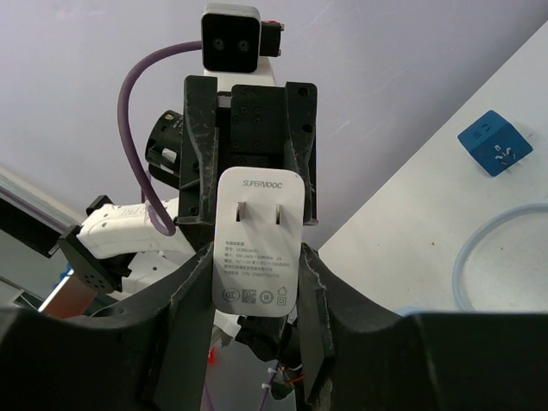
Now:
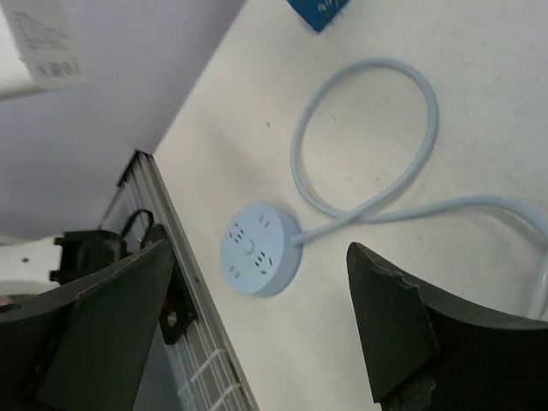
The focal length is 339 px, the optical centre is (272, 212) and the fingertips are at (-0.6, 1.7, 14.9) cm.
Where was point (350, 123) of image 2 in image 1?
[519, 255]
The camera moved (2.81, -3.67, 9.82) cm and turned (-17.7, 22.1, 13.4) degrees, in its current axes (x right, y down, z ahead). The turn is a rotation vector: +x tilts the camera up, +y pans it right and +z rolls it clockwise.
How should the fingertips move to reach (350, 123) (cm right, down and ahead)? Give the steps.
Same point in image 1: (519, 255)
Lens distortion: small
Without the rotation = (519, 255) rotated by (17.7, -22.1, -13.4) degrees = (352, 114)
Parallax in y = 114 - 123 = -9 px, too small to triangulate
Depth by eye ≈ 35.0 cm
Right of the camera = (x - centre x) × depth / focal length = (350 - 272) × 35.0 / 339 = 8.1 cm
Down from the camera = (y - centre y) × depth / focal length = (123 - 212) × 35.0 / 339 = -9.2 cm
From the fingertips = (right, down, depth) - fingertips = (8.1, -9.2, 35.0) - (-0.6, 1.7, 14.9) = (8.7, -10.9, 20.1) cm
Between the fingers? no
